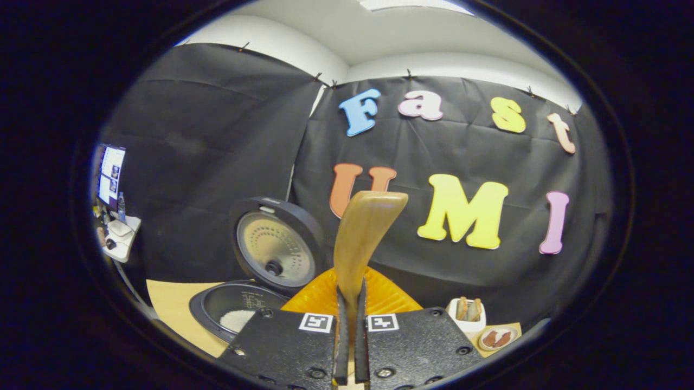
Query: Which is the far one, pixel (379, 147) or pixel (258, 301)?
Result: Pixel (379, 147)
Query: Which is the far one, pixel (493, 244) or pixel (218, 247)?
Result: Pixel (218, 247)
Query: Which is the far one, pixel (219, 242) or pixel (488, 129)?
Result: Pixel (219, 242)
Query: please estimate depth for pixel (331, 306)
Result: Around 7.9 cm
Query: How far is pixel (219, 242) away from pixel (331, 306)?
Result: Around 94.5 cm
